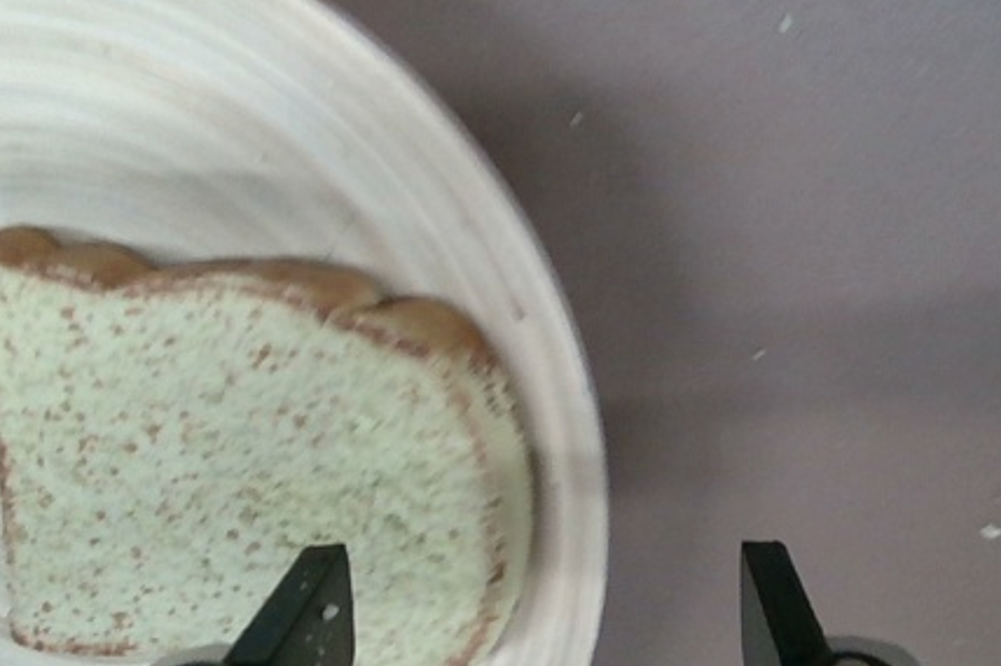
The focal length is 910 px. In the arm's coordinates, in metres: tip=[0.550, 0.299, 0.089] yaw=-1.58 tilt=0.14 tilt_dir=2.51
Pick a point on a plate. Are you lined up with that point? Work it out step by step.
Plate: at (76, 64)
Going straight down, the gripper lands at: (574, 452)
Offset right in the picture ≈ -0.121 m
Offset up in the picture ≈ 0.091 m
Picture right, in the arm's axes = (cos(yaw), sin(yaw)) = (cos(-1.58), sin(-1.58)) = (-0.009, -1.000)
Picture up, in the arm's axes = (-sin(yaw), cos(yaw)) = (1.000, -0.009)
Move = offset right × picture right + offset up × picture up = -0.121 × (-0.009, -1.000) + 0.091 × (1.000, -0.009) = (0.092, 0.120) m
New position = tip + move = (0.550, 0.299) + (0.092, 0.120) = (0.642, 0.419) m
Length of the move = √(0.092² + 0.120²) = 0.151 m
Lined up (within 0.02 m)? 0.151 ≥ 0.02, so no
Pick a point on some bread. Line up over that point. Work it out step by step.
Bread: at (211, 419)
Going straight down, the gripper lands at: (574, 452)
Offset right in the picture ≈ -0.092 m
Offset up in the picture ≈ 0.003 m
Picture right, in the arm's axes = (cos(yaw), sin(yaw)) = (cos(-1.58), sin(-1.58)) = (-0.009, -1.000)
Picture up, in the arm's axes = (-sin(yaw), cos(yaw)) = (1.000, -0.009)
Move = offset right × picture right + offset up × picture up = -0.092 × (-0.009, -1.000) + 0.003 × (1.000, -0.009) = (0.004, 0.092) m
New position = tip + move = (0.550, 0.299) + (0.004, 0.092) = (0.554, 0.391) m
Length of the move = √(0.004² + 0.092²) = 0.092 m
Already lined up (within 0.02 m)? 0.092 ≥ 0.02, so no
